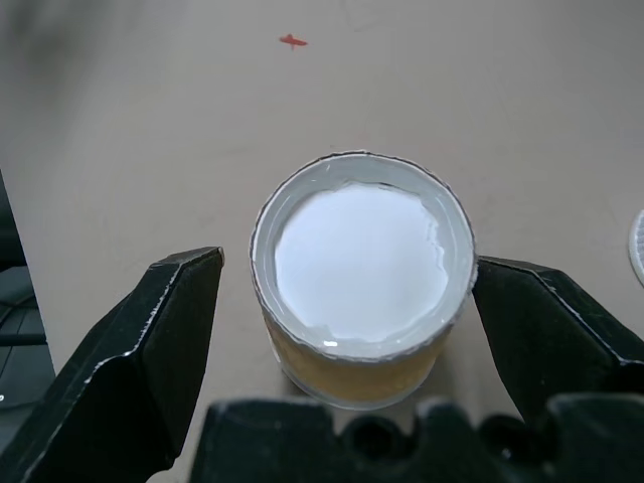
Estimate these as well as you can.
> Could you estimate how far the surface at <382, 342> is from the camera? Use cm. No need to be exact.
About 9 centimetres from the camera.
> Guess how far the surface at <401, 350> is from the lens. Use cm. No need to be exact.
Roughly 9 centimetres.
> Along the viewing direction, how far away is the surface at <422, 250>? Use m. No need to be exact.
0.10 metres.
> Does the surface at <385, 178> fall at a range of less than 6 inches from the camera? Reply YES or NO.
YES
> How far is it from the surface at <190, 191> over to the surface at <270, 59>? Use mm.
Looks like 98 millimetres.
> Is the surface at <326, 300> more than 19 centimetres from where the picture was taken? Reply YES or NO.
NO
